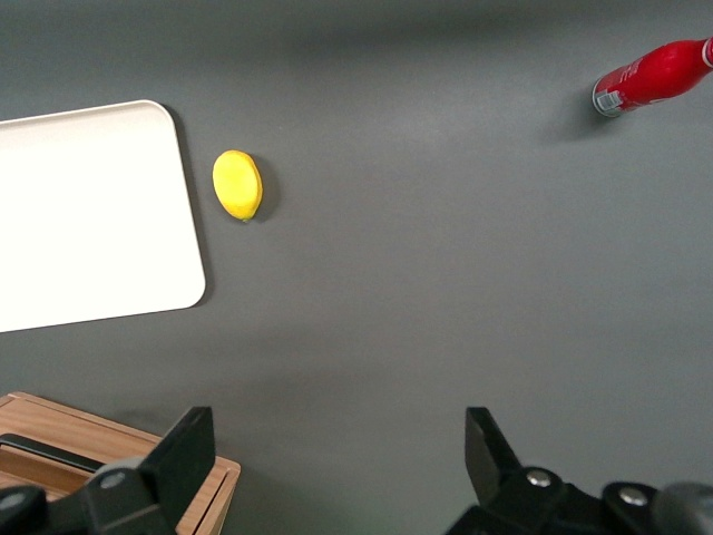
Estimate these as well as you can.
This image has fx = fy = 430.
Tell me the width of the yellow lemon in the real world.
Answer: 57 millimeters, roughly.
